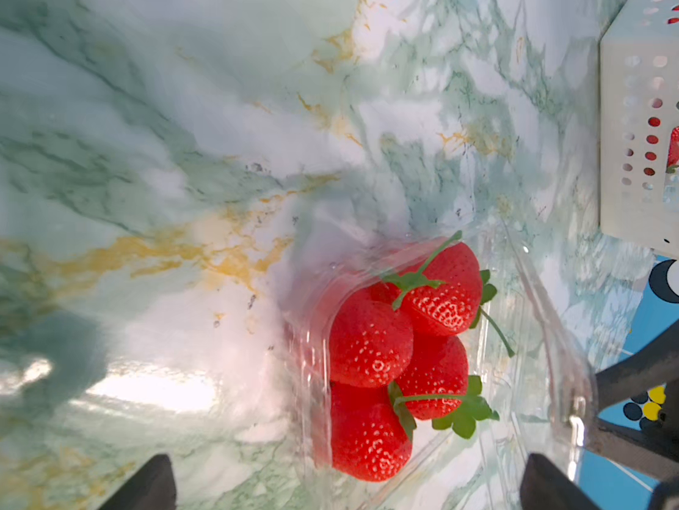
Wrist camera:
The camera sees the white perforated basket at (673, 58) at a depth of 25.5 cm.
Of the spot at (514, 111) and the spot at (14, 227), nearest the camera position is the spot at (14, 227).
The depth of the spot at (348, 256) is 16.5 cm.
